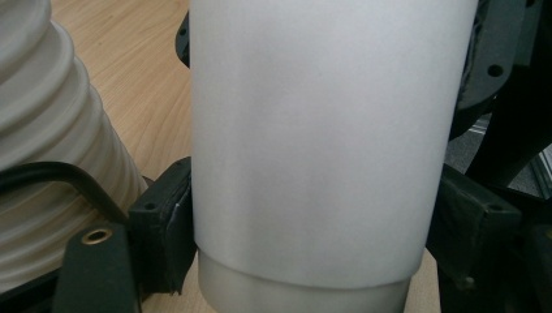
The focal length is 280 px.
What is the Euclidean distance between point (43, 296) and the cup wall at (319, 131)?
The actual distance between point (43, 296) and the cup wall at (319, 131) is close to 2.8 inches.
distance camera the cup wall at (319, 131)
The depth of the cup wall at (319, 131) is 2.2 inches.
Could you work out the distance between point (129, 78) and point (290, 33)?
Between point (129, 78) and point (290, 33), the distance is 12.0 inches.
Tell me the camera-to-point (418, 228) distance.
The range from the camera to point (418, 228) is 2.6 inches.
